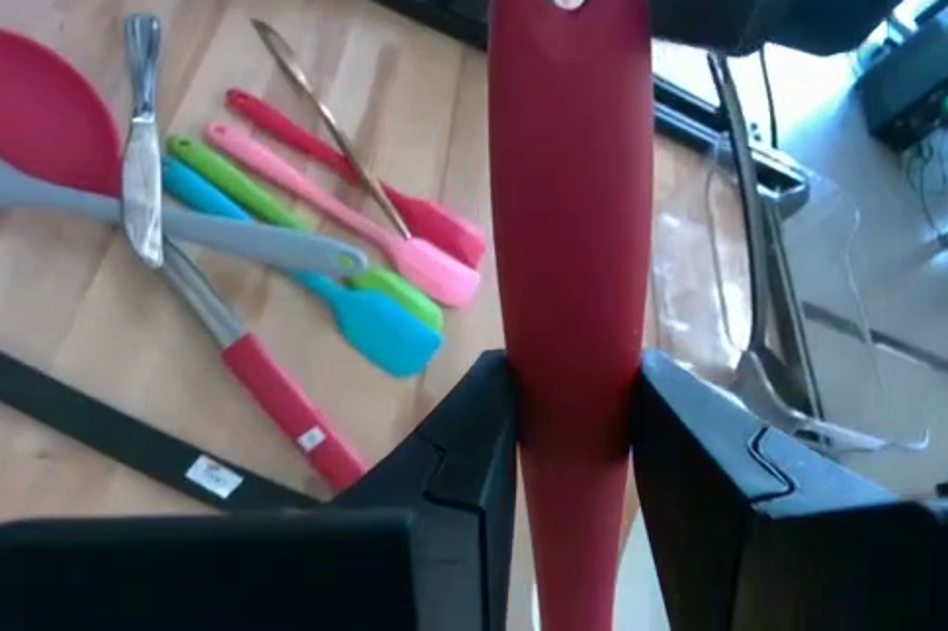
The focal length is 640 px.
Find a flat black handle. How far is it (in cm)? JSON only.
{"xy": [75, 415], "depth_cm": 29.7}
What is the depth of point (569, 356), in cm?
9.1
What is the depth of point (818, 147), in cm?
287.8
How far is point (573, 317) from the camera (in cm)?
8.8
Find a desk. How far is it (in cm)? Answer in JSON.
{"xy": [16, 299], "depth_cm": 31.1}
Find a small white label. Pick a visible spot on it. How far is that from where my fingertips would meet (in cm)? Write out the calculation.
Where the fingertips would meet: at (582, 383), depth ≈ 10.9 cm
Small white label: at (212, 479), depth ≈ 31.0 cm
Forward = object depth - fingertip depth = 31.0 - 10.9 = 20.1 cm
Right of the fingertips ≈ -16.1 cm
Down from the fingertips ≈ 8.2 cm
Straight-line distance = sqrt(forward^2 + right^2 + down^2) = sqrt(20.1^2 + (-16.1)^2 + 8.2^2) = 27.0 cm
